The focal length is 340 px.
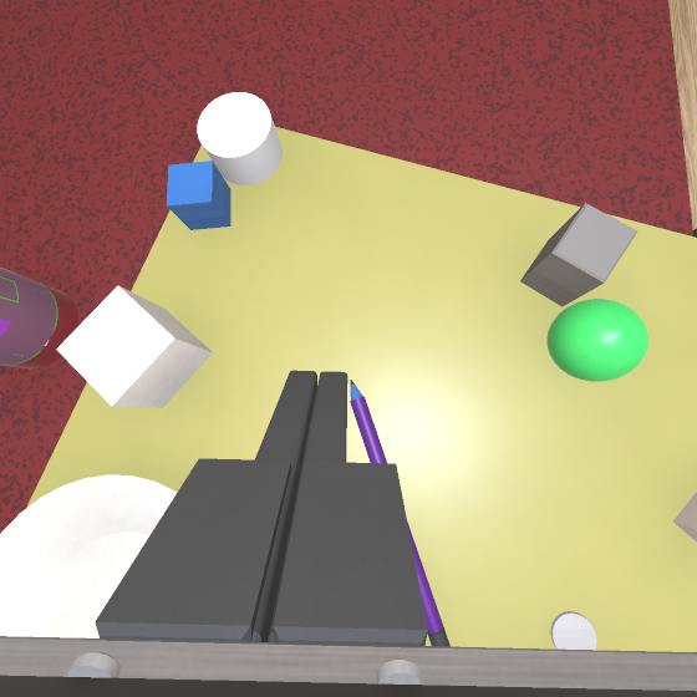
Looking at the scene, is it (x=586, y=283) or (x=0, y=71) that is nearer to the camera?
(x=586, y=283)

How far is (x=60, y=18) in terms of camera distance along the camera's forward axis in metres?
0.276

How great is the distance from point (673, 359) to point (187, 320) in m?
0.288

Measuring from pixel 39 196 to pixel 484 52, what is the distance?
332 millimetres

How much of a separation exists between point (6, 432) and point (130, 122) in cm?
22.7

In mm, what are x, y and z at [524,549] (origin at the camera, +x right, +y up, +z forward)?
(93, -106, 182)

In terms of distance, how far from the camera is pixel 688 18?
124.6 cm

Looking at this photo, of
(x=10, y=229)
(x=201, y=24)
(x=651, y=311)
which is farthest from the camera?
(x=201, y=24)

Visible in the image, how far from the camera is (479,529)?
0.607 feet

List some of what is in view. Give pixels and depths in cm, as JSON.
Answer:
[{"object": "ball", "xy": [598, 340], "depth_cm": 16.0}, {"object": "coin", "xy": [573, 632], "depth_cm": 17.1}, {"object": "pen", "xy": [378, 456], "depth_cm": 18.7}, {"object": "block", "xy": [133, 351], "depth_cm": 17.1}, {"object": "cylinder", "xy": [240, 138], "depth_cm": 21.1}, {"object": "cube", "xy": [199, 196], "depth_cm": 20.4}]

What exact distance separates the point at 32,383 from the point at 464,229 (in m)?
0.292

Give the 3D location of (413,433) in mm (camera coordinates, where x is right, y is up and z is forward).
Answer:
(37, -49, 197)

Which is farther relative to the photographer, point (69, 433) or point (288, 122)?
point (288, 122)

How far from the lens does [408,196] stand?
22.4cm

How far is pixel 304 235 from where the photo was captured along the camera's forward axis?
22.5 centimetres

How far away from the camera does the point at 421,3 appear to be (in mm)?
254

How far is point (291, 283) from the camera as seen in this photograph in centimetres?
21.9

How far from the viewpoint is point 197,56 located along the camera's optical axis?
0.850ft
